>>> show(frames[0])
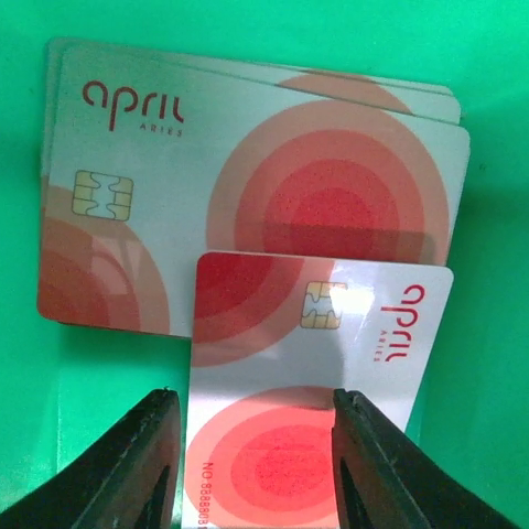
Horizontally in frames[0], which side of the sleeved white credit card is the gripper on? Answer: right
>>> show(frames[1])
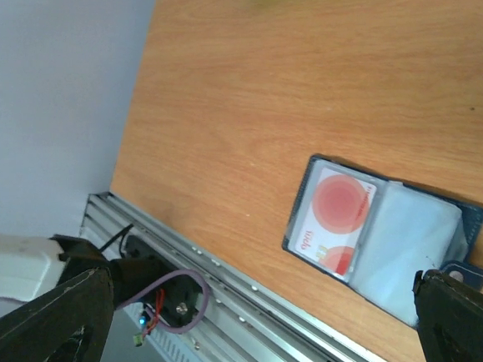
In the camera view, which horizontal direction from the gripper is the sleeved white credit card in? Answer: right
